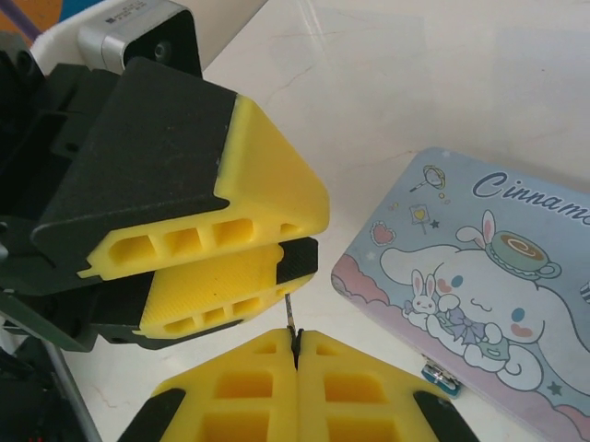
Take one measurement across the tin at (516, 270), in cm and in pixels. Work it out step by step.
Real size ≈ 12.8 cm
Opposite edges: (450, 371), (571, 189)
Size in the image = √((571 − 450)² + (371 − 189)²) = 219 px
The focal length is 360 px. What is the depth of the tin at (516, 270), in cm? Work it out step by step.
Depth = focal length × real size / size in the image = 360 × 12.8 / 219 = 21.0 cm
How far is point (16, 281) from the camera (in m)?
0.078
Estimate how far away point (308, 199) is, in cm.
9.8
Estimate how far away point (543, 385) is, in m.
0.175
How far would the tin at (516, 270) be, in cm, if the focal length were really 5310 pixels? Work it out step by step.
Depth = focal length × real size / size in the image = 5310 × 12.8 / 219 = 310.4 cm
